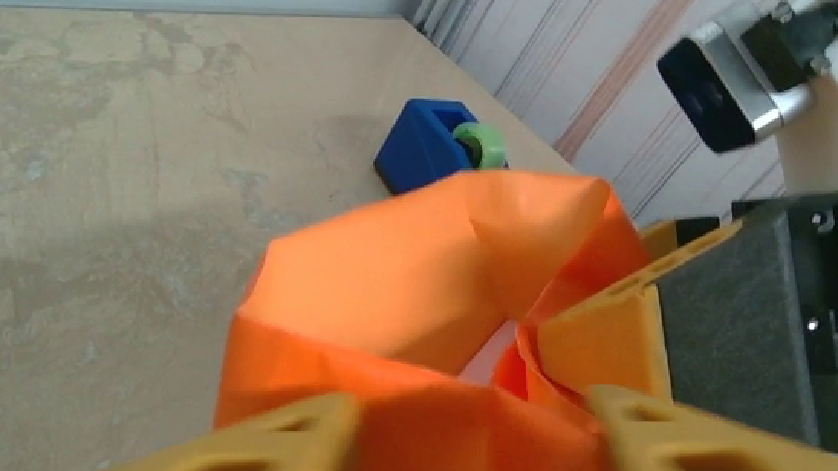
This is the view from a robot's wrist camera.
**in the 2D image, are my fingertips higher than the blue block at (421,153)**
No

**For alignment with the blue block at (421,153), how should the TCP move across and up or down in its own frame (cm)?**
Left by 3.1 cm, down by 8.9 cm

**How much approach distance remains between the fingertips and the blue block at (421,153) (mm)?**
Roughly 331 mm

